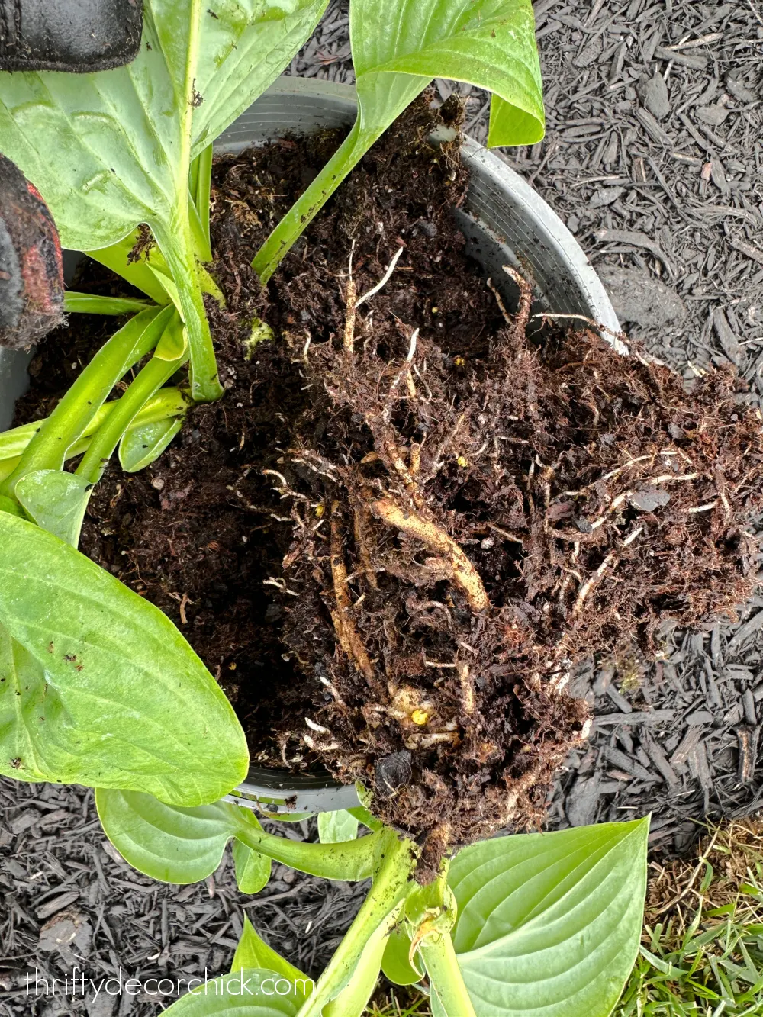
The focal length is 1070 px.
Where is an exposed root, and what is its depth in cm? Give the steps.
Location: (345, 606)
Edge pixels: (335, 503), (371, 686)
Span in the image = √((371 − 335)² + (686 − 503)²) = 187 px
Physical span ≈ 7.1 cm
Depth = focal length × physical span ÷ span in the image = 1070 × 7.1 ÷ 187 = 40.6 cm
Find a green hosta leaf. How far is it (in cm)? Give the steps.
Location: (207, 839)
Edge pixels: (102, 823), (371, 864)
Span in the image = √((371 − 102)² + (864 − 823)²) = 272 px
Physical span ≈ 12.2 cm
Depth = focal length × physical span ÷ span in the image = 1070 × 12.2 ÷ 272 = 48.0 cm
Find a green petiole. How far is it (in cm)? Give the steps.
Location: (191, 306)
Edge pixels: (186, 190), (210, 402)
Span in the image = √((210 − 186)² + (402 − 190)²) = 213 px
Physical span ≈ 8.0 cm
Depth = focal length × physical span ÷ span in the image = 1070 × 8.0 ÷ 213 = 40.2 cm
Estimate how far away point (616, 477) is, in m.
0.409
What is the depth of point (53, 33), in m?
0.312
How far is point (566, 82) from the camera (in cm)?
60.7
